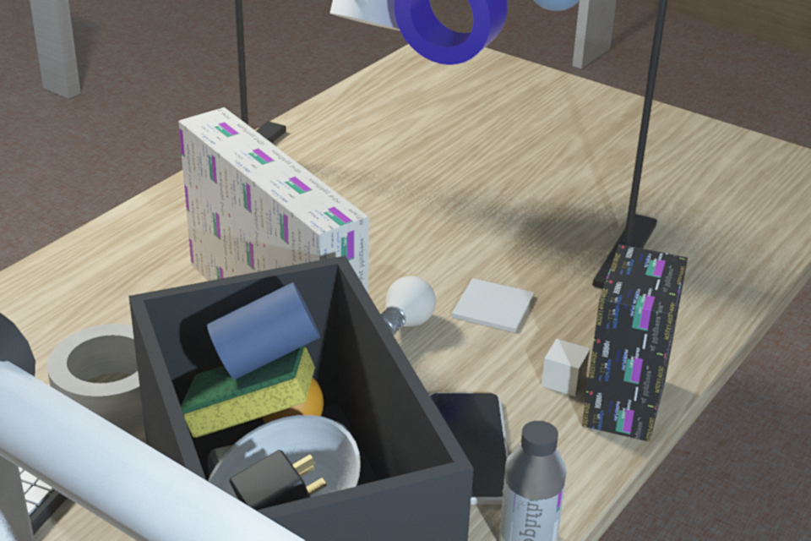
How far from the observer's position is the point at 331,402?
1.241 m

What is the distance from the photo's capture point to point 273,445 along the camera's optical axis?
3.542ft

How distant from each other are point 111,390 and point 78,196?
1.996 m

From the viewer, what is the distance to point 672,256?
1204 mm

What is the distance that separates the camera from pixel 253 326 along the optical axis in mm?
1063

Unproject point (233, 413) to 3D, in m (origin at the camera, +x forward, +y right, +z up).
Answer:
(1.073, -0.147, -0.122)

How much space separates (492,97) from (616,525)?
84.1 cm

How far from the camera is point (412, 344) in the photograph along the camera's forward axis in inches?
52.42

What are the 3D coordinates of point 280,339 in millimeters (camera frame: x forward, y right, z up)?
(1065, -106, -58)

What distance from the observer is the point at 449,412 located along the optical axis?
4.037 feet

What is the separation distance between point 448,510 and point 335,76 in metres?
2.841

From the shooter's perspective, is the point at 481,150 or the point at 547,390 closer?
the point at 547,390

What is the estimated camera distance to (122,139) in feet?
10.924

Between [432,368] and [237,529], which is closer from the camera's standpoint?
[237,529]

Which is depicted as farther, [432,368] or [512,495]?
[432,368]

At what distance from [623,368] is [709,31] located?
306.2cm

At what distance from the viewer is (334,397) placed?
123.9cm
